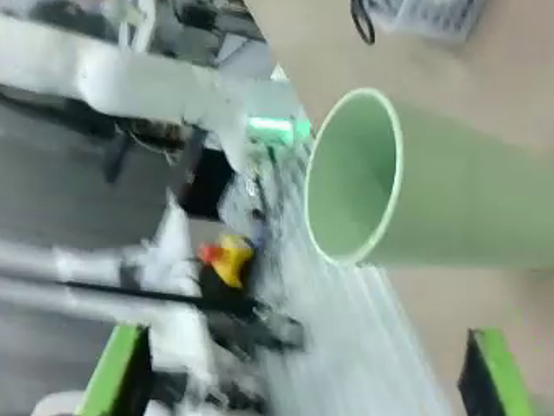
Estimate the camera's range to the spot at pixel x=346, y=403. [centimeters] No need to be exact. 76 centimeters
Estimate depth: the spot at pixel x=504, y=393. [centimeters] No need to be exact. 12 centimeters
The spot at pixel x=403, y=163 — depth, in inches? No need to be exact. 10 inches
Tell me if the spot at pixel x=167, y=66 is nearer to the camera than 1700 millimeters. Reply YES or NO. YES
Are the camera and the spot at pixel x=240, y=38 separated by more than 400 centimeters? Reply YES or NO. NO
